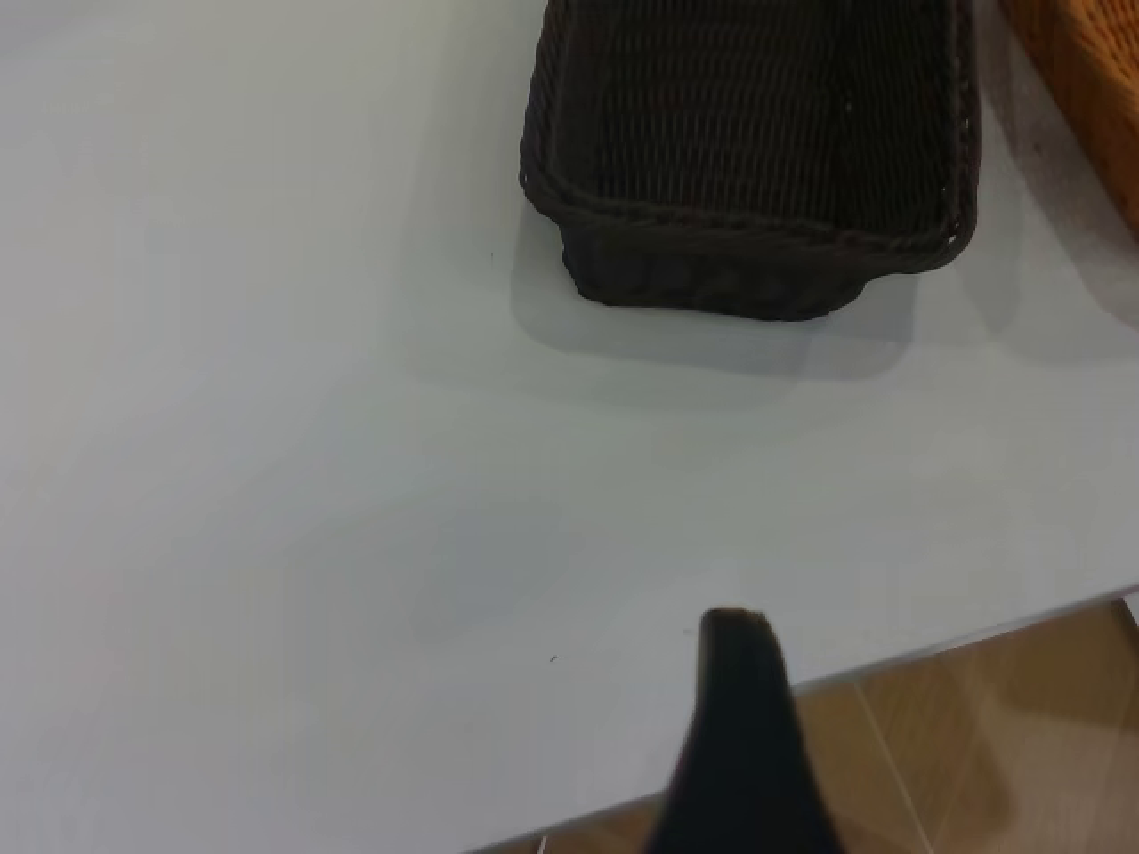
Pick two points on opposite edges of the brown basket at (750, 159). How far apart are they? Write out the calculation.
Real size ≈ 19.9 cm
Edges: (522, 160), (977, 160)
Apparent size = 977 - 522 = 455 px
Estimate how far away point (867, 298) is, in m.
0.567
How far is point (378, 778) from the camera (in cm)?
45.6
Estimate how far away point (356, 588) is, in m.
0.494
